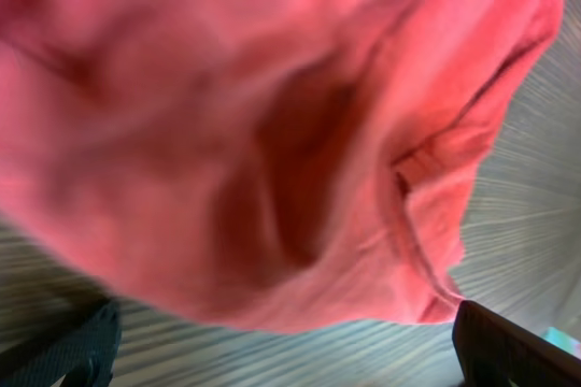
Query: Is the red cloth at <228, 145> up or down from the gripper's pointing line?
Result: Up.
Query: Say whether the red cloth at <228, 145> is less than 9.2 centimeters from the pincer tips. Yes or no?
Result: Yes.
